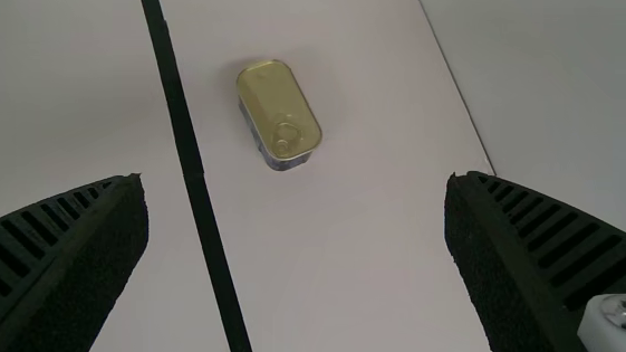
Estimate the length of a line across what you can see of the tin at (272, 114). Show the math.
Real size ≈ 5.9 cm
Edges: (250, 126), (305, 99)
Size in the image = √((305 - 250)² + (126 - 99)²) = 61 px
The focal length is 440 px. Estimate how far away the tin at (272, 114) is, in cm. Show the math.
Depth = focal length · real size / size in the image = 440 · 5.9 / 61 = 42.6 cm
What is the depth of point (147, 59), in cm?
45.5
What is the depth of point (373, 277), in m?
0.426
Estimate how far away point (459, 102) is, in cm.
50.9
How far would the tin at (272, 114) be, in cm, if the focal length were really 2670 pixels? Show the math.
Depth = focal length · real size / size in the image = 2670 · 5.9 / 61 = 258.2 cm
